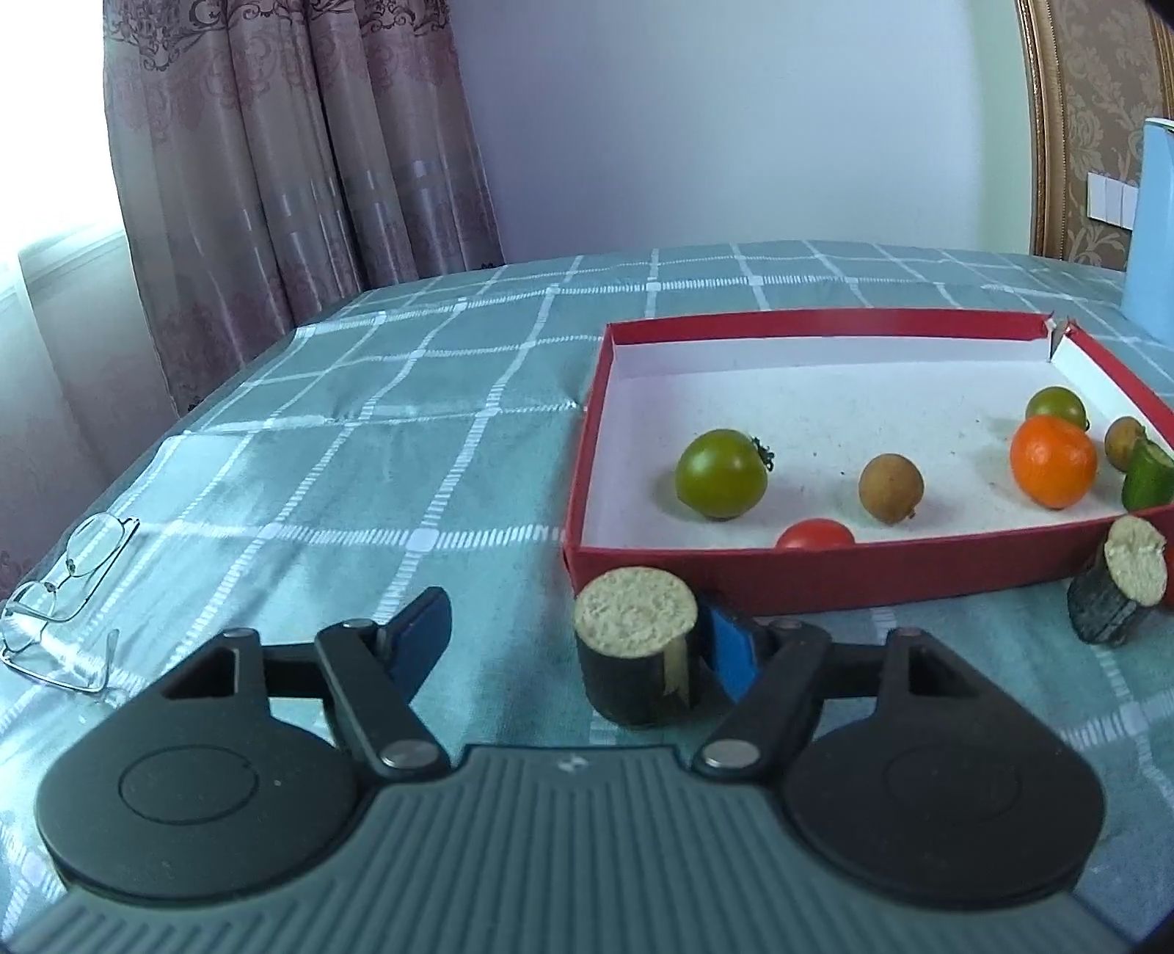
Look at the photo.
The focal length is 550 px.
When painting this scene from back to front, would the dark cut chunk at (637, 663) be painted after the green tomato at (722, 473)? Yes
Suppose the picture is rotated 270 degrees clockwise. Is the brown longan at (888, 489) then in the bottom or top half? Top
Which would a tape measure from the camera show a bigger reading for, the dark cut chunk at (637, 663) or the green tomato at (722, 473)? The green tomato
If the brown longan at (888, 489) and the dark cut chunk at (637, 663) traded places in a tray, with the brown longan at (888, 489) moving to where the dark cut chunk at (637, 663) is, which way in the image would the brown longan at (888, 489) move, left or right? Left
